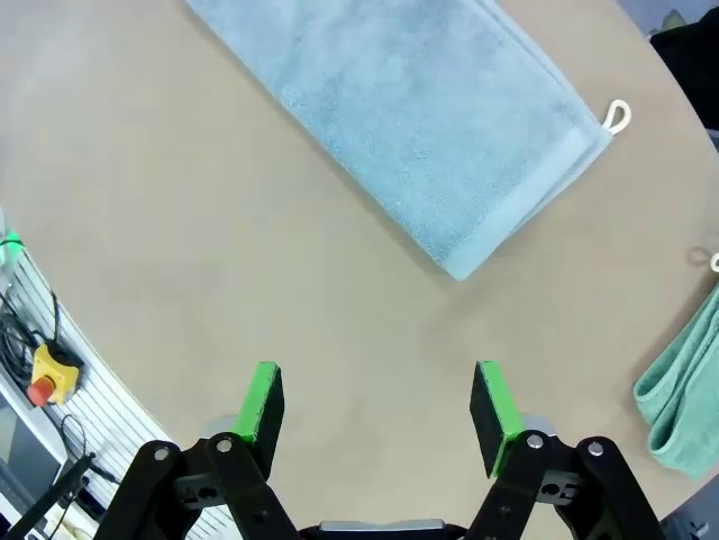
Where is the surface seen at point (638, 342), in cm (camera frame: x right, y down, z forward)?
(24.7, 5.7, 30.2)

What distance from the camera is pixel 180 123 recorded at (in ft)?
1.004

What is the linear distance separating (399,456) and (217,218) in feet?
0.876

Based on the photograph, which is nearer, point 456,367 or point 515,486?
point 515,486

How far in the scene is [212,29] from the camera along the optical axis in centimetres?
28.3

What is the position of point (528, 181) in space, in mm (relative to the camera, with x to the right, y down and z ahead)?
(125, -72, 283)

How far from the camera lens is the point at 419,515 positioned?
0.373 meters

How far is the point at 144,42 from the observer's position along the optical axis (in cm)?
29.1

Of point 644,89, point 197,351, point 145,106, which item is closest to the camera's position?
point 644,89

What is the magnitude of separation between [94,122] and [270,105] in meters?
0.188

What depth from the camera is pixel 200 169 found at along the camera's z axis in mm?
314

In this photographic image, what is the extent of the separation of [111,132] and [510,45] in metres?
0.353

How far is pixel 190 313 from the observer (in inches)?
13.68

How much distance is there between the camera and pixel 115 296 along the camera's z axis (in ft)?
1.165

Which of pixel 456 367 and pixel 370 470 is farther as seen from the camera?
pixel 370 470

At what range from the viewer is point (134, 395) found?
0.383 meters

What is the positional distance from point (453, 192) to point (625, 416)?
272mm

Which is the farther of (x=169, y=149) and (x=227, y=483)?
(x=169, y=149)

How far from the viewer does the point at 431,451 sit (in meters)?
0.350

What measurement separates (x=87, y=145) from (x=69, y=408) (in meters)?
0.540

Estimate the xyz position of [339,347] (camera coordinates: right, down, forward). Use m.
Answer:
(-0.018, 0.057, 0.336)

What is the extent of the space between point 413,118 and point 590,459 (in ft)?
0.842

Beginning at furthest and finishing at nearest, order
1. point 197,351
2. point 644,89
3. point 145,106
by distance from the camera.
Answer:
point 197,351 > point 145,106 > point 644,89
